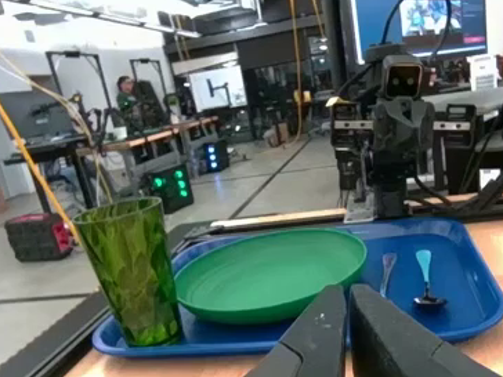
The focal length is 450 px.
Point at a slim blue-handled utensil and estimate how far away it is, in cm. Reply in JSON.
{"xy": [427, 300], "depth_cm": 48.3}
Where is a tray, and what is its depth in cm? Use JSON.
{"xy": [473, 312], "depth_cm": 46.2}
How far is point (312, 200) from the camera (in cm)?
399.2
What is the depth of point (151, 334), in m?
0.481
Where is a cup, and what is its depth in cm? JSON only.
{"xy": [123, 236], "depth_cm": 44.2}
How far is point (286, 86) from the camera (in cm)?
558.9
